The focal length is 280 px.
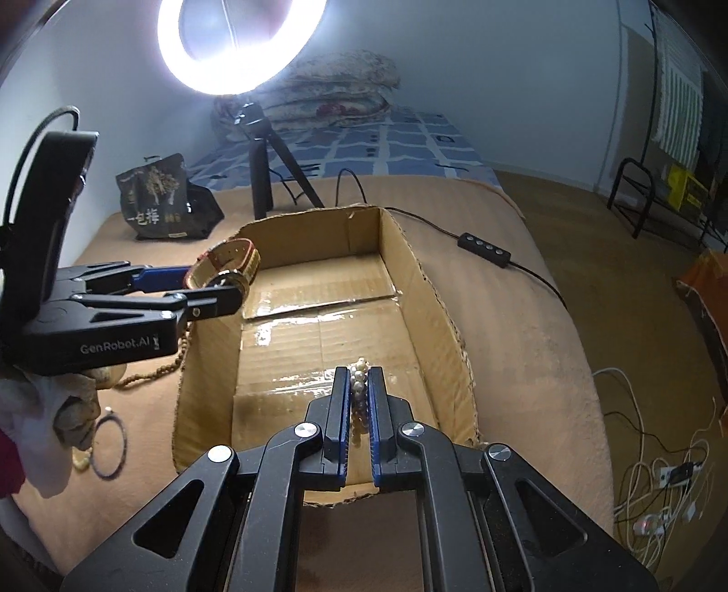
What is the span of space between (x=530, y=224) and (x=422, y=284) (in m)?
1.077

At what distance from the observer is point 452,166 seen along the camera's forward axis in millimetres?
570

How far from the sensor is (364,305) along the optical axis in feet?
0.873

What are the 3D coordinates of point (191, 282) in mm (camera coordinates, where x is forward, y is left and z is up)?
(179, 121, 15)

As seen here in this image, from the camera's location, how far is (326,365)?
22.4 cm

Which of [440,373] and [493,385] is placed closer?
[440,373]

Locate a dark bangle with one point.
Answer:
(109, 446)

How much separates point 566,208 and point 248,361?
5.108ft

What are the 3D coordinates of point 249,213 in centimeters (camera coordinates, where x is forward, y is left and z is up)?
(44.0, 18.8, 15.3)

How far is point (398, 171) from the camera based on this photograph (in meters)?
0.542

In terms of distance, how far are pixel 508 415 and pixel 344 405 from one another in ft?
0.534

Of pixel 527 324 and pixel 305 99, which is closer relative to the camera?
pixel 527 324

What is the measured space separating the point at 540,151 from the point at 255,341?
179.8 cm

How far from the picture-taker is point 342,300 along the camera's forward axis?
271mm

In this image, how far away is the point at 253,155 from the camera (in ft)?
0.989

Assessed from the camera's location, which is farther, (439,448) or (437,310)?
(437,310)

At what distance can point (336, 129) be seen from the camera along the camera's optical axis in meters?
0.898

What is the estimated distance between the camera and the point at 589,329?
608mm

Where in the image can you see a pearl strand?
(358, 387)
